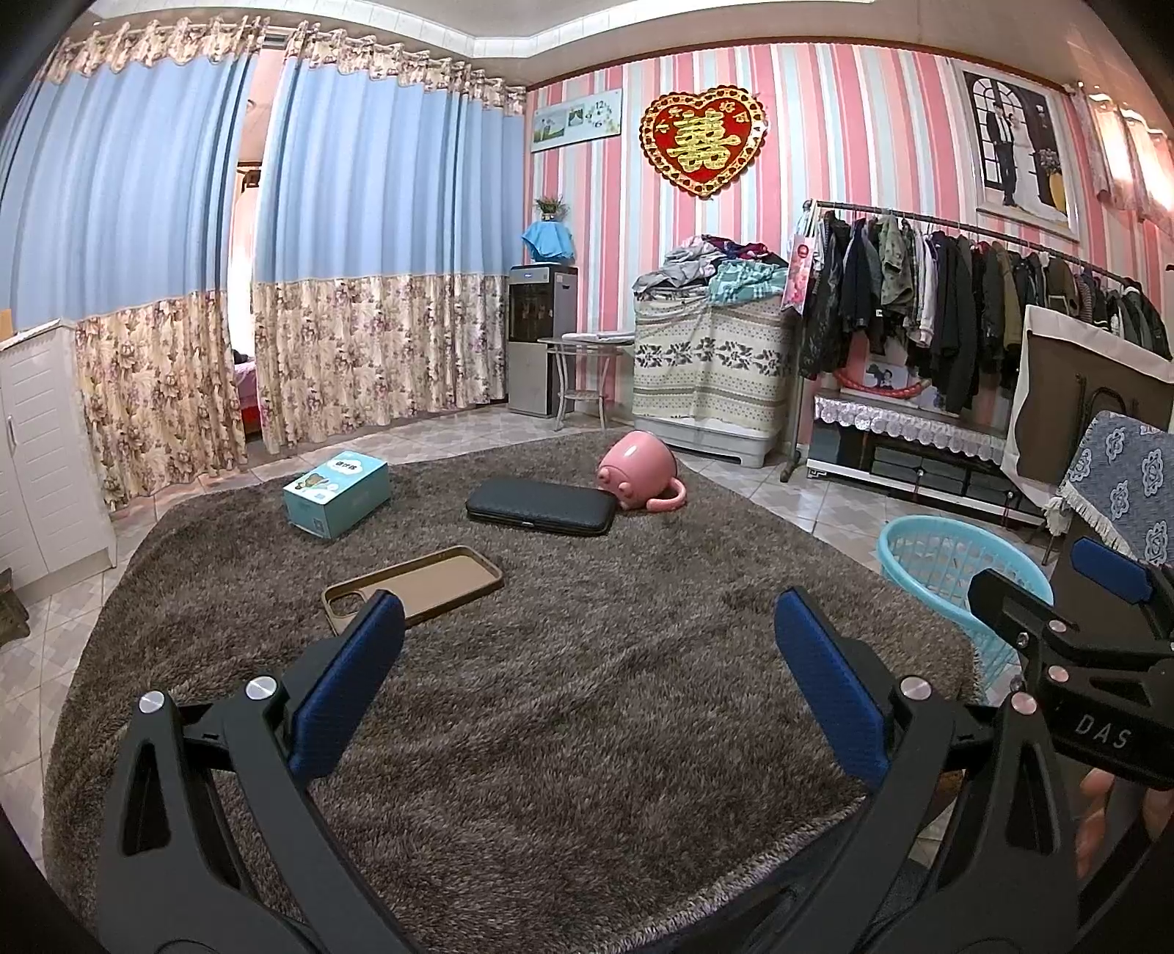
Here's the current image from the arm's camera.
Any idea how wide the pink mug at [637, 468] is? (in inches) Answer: Width-wise, the pink mug at [637, 468] comes in at 3.9in.
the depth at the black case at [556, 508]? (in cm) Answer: From the lens, the black case at [556, 508] is about 47.2cm away.
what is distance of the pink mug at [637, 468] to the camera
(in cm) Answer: The pink mug at [637, 468] lies at roughly 49.3cm from the camera.
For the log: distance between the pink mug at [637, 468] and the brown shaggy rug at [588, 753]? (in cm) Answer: The pink mug at [637, 468] and the brown shaggy rug at [588, 753] are 32.5cm apart.
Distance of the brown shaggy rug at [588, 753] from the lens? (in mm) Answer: The camera is separated from the brown shaggy rug at [588, 753] by 212mm.
